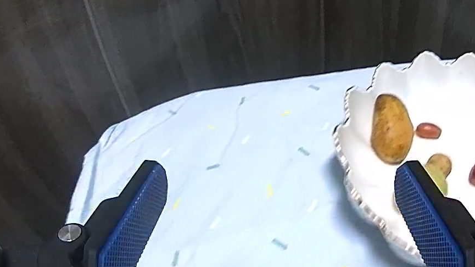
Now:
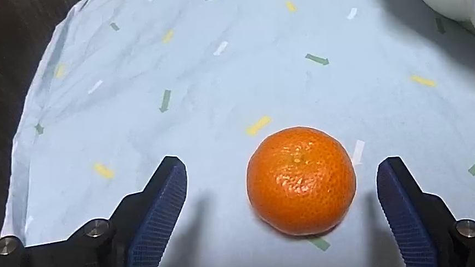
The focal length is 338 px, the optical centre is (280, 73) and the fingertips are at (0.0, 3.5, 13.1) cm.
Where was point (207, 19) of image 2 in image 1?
[207, 190]
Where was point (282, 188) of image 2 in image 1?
out of view
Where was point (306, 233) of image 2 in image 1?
out of view
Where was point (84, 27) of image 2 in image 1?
[110, 170]
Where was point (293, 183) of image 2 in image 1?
out of view
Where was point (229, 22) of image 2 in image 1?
[223, 197]
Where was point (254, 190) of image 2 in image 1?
out of view
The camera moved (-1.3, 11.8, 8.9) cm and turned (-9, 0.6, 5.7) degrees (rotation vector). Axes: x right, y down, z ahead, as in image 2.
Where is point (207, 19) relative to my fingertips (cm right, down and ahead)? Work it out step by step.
In image 1: (207, 190)
Lens distortion: too large to triangulate
Estimated depth ≈ 25.4 cm
Right of the camera = (x - centre x) × depth / focal length = (207 - 280) × 25.4 / 338 = -5.5 cm
Down from the camera = (y - centre y) × depth / focal length = (19 - 73) × 25.4 / 338 = -4.1 cm
From the fingertips = (right, down, depth) - fingertips = (-5.5, -4.1, 25.4) - (0.0, 3.5, 13.1) = (-5.5, -7.6, 12.3) cm
If I closed now, would that point be between the fingertips? no
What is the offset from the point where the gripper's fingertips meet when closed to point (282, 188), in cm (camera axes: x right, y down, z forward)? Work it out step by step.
In image 1: out of view, so can't triangulate
Estimated depth ≈ 11.9 cm
Right of the camera ≈ 0.1 cm
Down from the camera ≈ 4.2 cm
From the fingertips = (right, down, depth) - fingertips = (0.1, 4.2, 11.9) - (0.0, 3.5, 13.1) = (0.1, 0.7, -1.2) cm
If I closed now, would that point be between the fingertips? yes
